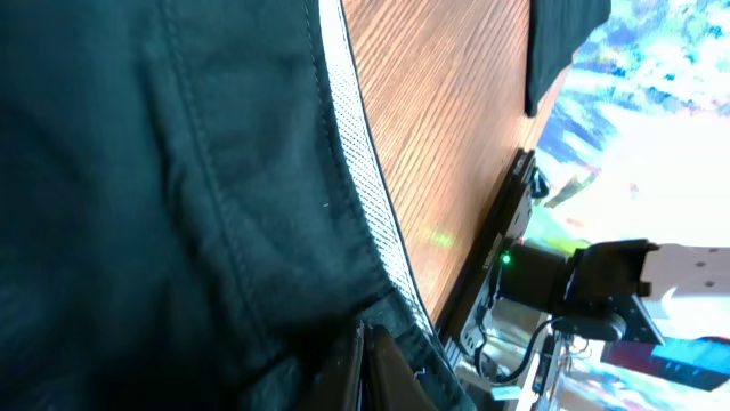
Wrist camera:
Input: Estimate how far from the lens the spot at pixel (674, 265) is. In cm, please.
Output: 28.3 centimetres
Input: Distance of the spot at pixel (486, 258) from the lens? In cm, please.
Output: 39.1 centimetres
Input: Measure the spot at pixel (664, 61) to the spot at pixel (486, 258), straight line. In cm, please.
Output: 62.2 centimetres
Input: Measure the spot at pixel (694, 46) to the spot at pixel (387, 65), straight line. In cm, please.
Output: 74.2 centimetres
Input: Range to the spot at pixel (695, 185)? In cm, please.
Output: 83.7 centimetres
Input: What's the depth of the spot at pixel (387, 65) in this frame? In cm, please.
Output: 21.9 centimetres
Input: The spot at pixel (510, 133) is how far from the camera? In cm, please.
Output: 42.6 centimetres
